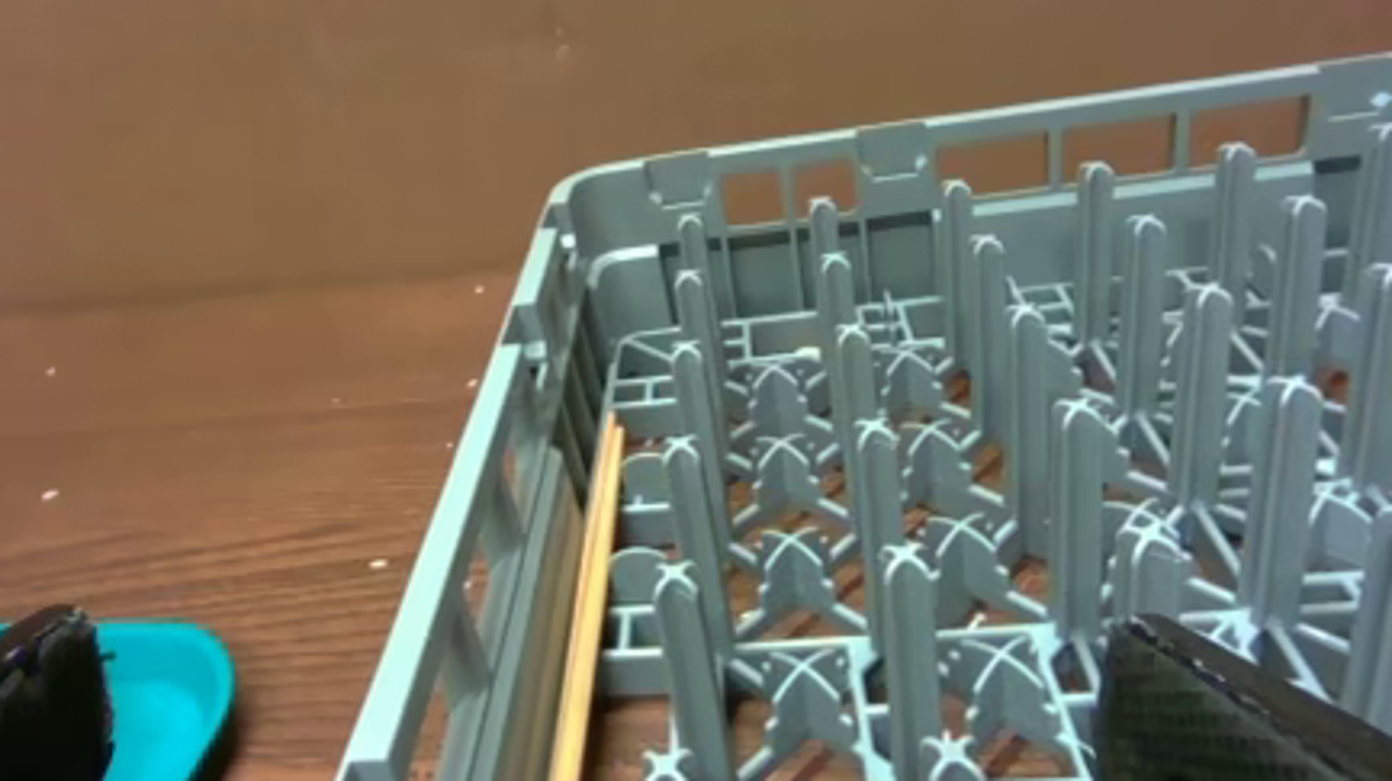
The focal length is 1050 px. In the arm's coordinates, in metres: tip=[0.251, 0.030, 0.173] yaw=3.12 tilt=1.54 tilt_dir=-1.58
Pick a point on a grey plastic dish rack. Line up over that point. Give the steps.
Grey plastic dish rack: at (1030, 358)
Going straight down, the gripper lands: below the picture
Offset right in the picture ≈ 0.123 m
Offset up in the picture ≈ 0.238 m
Picture right, in the arm's axes = (cos(yaw), sin(yaw)) = (cos(3.12), sin(3.12)) = (-1.000, 0.022)
Picture up, in the arm's axes = (-sin(yaw), cos(yaw)) = (-0.022, -1.000)
Move = offset right * picture right + offset up * picture up = 0.123 * (-1.000, 0.022) + 0.238 * (-0.022, -1.000) = (-0.128, -0.235) m
Goal = tip + move = (0.251, 0.030) + (-0.128, -0.235) = (0.123, -0.205) m
Distance to move = sqrt((-0.128)^2 + (-0.235)^2) = 0.268 m
Already lined up (within 0.02 m)? 0.268 >= 0.02, so no
